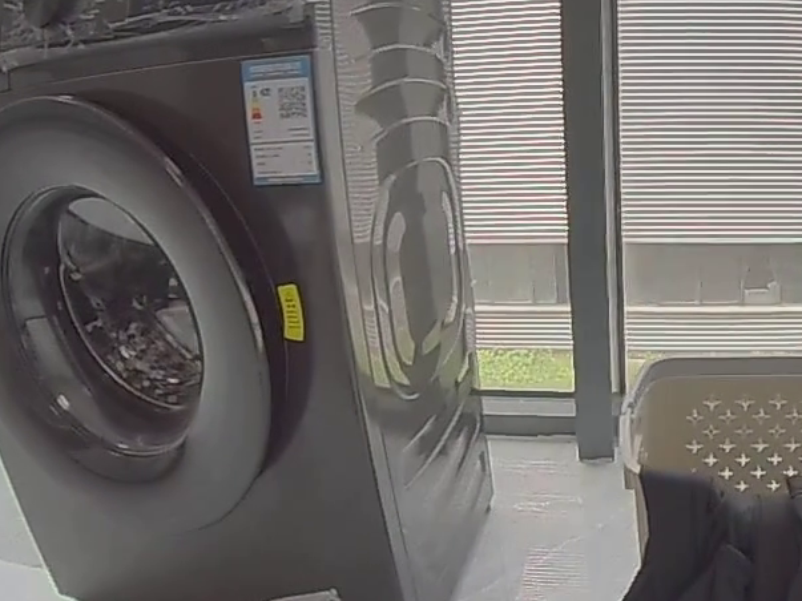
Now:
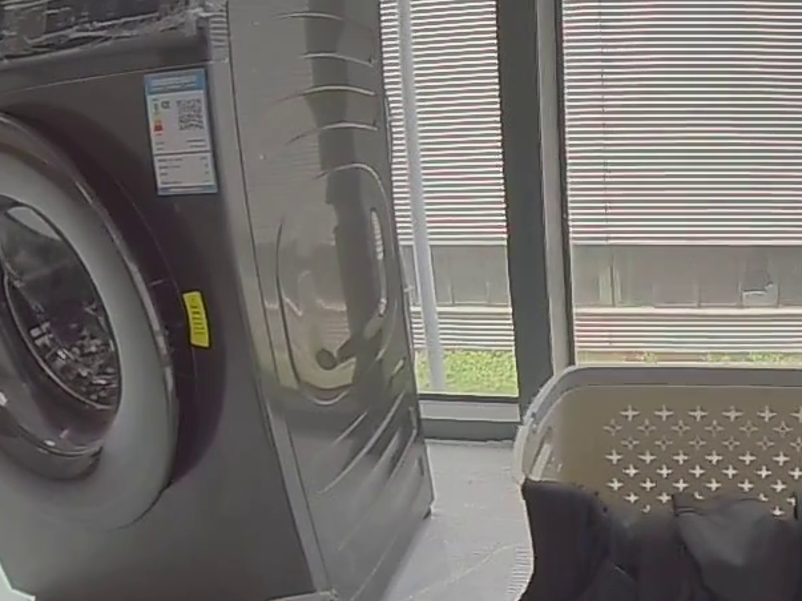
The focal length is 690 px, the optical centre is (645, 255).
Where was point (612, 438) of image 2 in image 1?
[694, 427]
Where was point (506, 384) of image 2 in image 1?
[547, 381]
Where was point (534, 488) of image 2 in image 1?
[643, 476]
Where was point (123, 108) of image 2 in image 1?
[213, 96]
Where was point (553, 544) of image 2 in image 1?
[669, 530]
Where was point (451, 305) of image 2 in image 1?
[500, 300]
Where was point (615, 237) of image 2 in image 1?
[666, 232]
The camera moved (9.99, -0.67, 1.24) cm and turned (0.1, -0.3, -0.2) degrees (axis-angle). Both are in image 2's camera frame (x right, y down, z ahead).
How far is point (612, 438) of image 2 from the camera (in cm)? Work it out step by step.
Match in image 1: (694, 427)
Lens distortion: small
Without the rotation = (694, 427) rotated by (-0.1, 0.3, 0.2) degrees = (697, 429)
Parallax in x = 697 − 612 = 85 px
Pixels from centre = 697 − 645 = 52 px
Depth = (focal length × move right − pixels from centre × move ahead) / parallax = (690 × 9.99 − 52 × 1.24) / 85 = (6893.1 − 64.48) / 85 = 6828.62 / 85 = 80.3 cm
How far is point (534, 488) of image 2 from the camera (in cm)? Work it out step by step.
Match in image 1: (643, 476)
Lens distortion: too large to triangulate
Depth ≈ 55.1 cm
